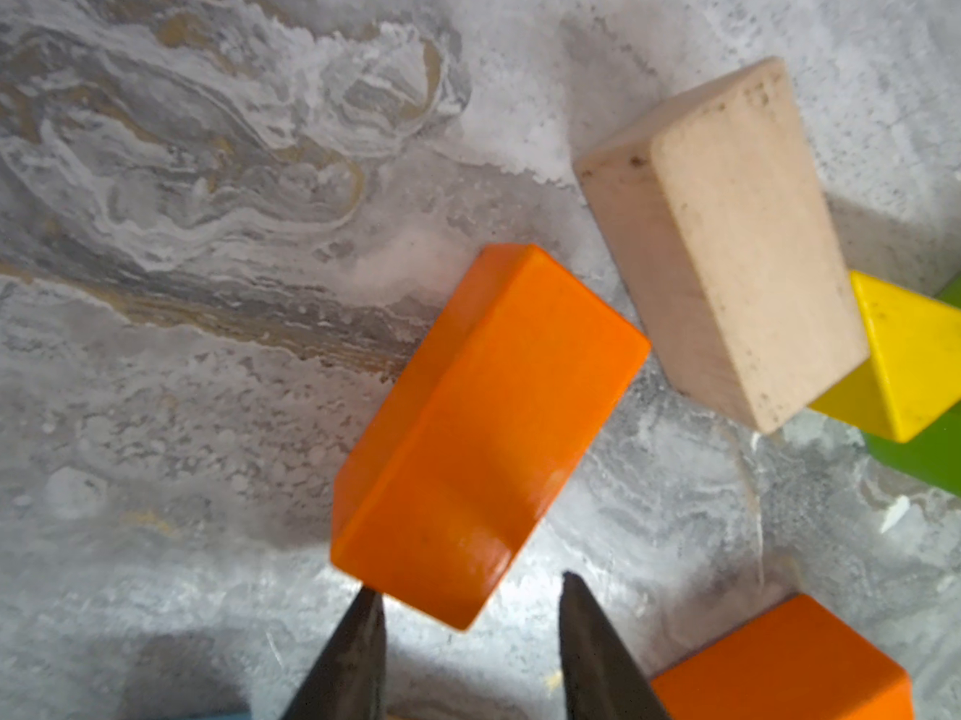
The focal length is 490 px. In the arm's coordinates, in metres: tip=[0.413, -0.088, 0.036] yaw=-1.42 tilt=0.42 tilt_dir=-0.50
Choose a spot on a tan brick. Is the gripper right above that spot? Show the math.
Tan brick: at (724, 245)
Going straight down, the gripper lands at: (452, 543)
Error right in the image ≈ 0.041 m
Error up in the image ≈ 0.064 m
Image right, in the arm's axes = (cos(yaw), sin(yaw)) = (cos(-1.42), sin(-1.42)) = (0.150, -0.989)
Image up, in the arm's axes = (-sin(yaw), cos(yaw)) = (0.989, 0.150)
Move = error right × image right + error up × image up = 0.041 × (0.150, -0.989) + 0.064 × (0.989, 0.150) = (0.069, -0.031) m
Target = tip + move = (0.413, -0.088) + (0.069, -0.031) = (0.482, -0.119) m
Length of the move = √(0.069² + (-0.031)²) = 0.076 m
Lined up (within 0.02 m)? 0.076 ≥ 0.02, so no
